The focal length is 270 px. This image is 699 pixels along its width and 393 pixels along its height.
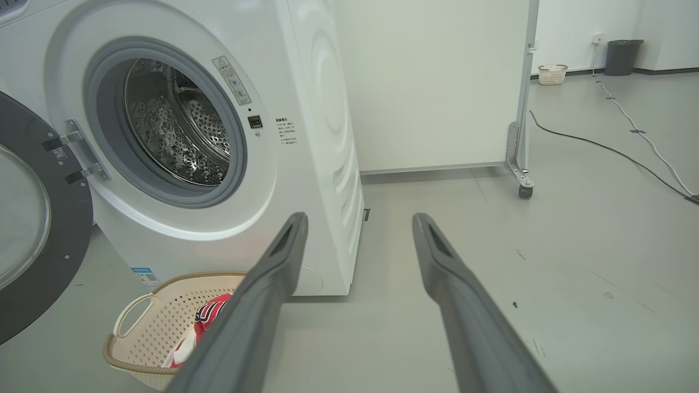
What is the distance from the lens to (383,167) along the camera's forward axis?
1178 mm

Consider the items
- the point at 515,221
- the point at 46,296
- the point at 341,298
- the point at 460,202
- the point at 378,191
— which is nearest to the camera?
the point at 46,296

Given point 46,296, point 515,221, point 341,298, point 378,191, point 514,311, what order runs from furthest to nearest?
1. point 378,191
2. point 515,221
3. point 341,298
4. point 514,311
5. point 46,296

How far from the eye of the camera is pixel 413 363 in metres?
0.549

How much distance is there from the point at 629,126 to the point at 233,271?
2.094 meters

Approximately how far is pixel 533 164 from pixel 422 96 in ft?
2.125

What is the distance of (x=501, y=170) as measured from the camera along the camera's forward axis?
3.938 feet

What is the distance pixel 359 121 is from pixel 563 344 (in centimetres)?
94.5

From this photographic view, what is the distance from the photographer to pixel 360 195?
3.364 feet

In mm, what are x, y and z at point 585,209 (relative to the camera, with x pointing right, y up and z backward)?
(813, 20, -872)

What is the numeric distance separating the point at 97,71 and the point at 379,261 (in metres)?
0.778

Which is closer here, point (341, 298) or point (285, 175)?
point (285, 175)

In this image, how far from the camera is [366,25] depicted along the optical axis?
2.993 ft

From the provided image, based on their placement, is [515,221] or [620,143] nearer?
[515,221]

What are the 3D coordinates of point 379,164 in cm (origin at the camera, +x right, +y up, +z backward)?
(15.0, 22.7, -117.4)

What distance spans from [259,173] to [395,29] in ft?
2.450

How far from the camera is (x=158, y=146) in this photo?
789 mm

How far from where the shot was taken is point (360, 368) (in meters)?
0.559

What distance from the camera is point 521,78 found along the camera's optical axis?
3.042ft

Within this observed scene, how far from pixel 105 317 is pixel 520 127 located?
1570 millimetres

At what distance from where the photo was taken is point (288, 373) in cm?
57.6

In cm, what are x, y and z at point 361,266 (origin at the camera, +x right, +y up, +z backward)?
(5.0, -15.4, -82.6)

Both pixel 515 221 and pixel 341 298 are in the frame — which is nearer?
pixel 341 298
